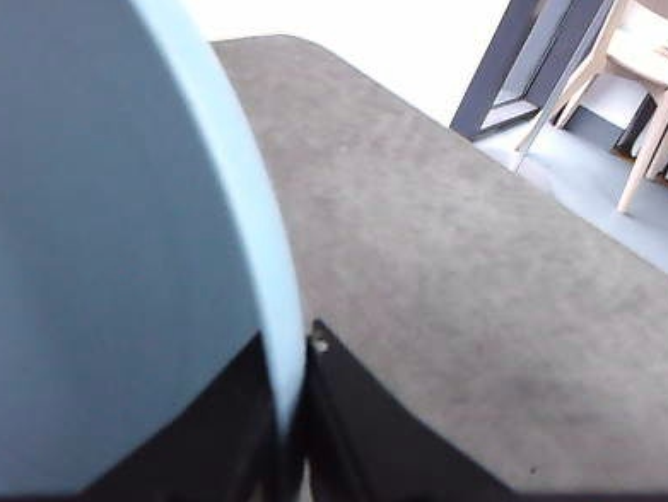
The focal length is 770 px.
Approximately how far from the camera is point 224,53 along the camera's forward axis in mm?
842

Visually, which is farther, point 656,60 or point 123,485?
point 656,60

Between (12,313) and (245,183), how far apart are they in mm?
99

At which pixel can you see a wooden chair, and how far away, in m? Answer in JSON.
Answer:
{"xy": [658, 55], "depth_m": 2.860}

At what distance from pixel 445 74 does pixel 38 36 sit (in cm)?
134.7

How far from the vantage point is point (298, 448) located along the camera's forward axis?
0.115m

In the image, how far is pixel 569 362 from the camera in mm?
617

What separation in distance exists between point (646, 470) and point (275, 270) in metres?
0.515

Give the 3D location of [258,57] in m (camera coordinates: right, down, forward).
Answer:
(-0.085, -0.221, 0.864)

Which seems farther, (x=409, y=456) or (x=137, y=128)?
(x=137, y=128)

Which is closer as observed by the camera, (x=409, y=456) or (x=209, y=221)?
(x=409, y=456)

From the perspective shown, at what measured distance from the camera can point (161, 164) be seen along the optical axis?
0.135 meters

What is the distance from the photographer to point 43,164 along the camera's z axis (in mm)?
152

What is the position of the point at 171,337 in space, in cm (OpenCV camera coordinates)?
(-3.1, 1.7, 15.0)

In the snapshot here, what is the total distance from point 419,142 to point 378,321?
0.318m

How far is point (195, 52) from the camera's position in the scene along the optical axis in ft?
0.328

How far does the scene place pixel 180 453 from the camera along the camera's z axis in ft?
0.291

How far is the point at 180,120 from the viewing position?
128 mm
